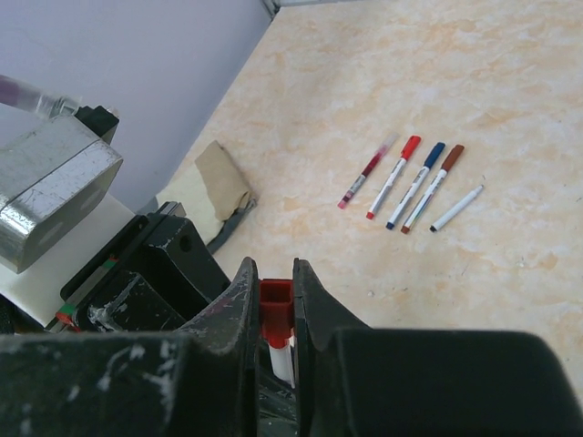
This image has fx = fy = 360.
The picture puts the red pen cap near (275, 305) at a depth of 12.3cm.
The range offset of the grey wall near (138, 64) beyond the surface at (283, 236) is 15.0cm.
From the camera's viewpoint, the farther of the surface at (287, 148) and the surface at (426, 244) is the surface at (287, 148).
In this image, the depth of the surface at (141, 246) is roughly 15.1cm.
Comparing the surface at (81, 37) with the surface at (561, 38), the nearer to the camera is the surface at (561, 38).
